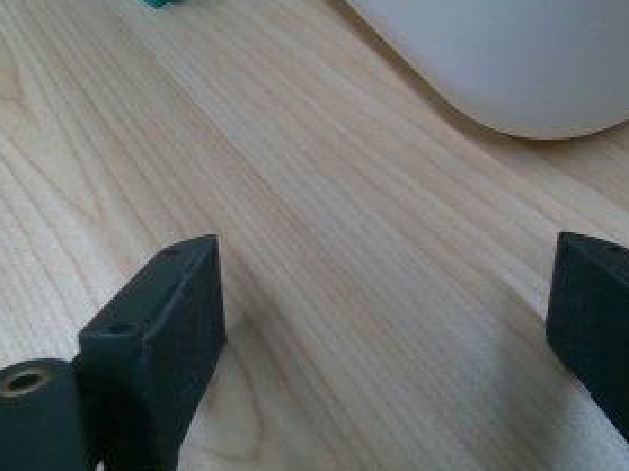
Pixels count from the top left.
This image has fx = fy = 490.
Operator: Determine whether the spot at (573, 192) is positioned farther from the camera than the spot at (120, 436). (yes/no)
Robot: Yes.
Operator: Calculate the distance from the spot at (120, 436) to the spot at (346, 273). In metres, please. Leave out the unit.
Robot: 0.061
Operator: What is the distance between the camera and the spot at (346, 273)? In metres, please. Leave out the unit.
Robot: 0.112
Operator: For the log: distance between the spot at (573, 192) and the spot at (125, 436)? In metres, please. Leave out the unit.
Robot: 0.112
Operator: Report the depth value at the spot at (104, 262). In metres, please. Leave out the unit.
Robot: 0.117
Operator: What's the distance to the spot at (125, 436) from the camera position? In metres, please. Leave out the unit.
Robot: 0.063
